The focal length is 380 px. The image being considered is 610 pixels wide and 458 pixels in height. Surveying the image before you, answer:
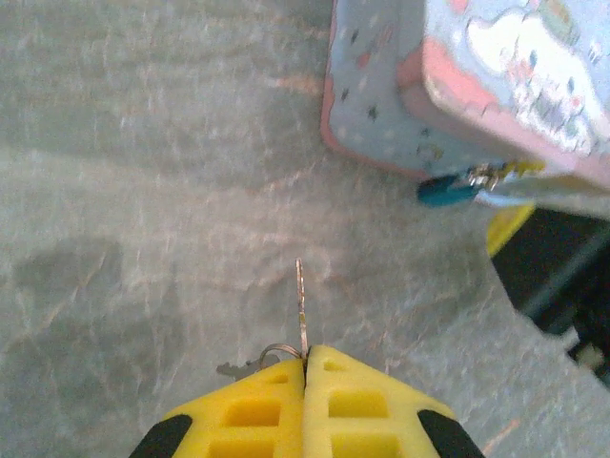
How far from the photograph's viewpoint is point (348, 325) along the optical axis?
202 millimetres

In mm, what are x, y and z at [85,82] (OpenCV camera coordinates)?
(-86, -59, 148)

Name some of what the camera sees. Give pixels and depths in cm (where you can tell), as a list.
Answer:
- key [301, 291]
- dark-blue padlock [446, 191]: 21.9 cm

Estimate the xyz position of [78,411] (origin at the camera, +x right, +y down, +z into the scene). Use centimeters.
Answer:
(-8.3, 6.8, 13.8)

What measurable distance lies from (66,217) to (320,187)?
11.7 centimetres

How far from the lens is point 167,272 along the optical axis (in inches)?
6.22

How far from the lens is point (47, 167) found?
0.14 metres

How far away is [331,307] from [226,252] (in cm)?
6.4

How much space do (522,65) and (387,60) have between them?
67 mm

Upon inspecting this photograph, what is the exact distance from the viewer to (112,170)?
151mm

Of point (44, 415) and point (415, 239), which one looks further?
point (415, 239)

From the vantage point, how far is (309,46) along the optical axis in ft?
0.67

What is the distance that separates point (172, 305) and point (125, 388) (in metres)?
0.04

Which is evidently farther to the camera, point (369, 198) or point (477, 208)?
point (477, 208)

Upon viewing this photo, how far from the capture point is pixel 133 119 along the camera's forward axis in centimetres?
15.6

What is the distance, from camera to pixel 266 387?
75mm

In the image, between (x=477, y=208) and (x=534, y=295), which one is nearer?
(x=534, y=295)

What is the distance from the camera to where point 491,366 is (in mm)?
259
